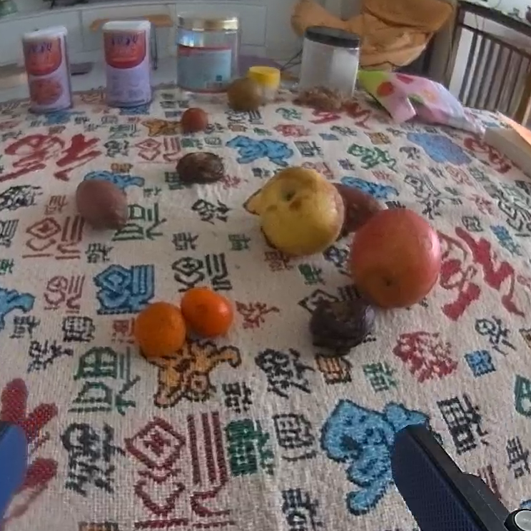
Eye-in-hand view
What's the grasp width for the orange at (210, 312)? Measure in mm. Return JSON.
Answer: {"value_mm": 33}
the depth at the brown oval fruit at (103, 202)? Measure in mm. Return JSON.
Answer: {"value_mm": 333}
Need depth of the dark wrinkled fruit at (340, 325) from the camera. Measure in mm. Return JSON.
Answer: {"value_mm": 255}
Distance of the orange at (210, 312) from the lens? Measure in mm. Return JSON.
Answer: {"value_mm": 262}
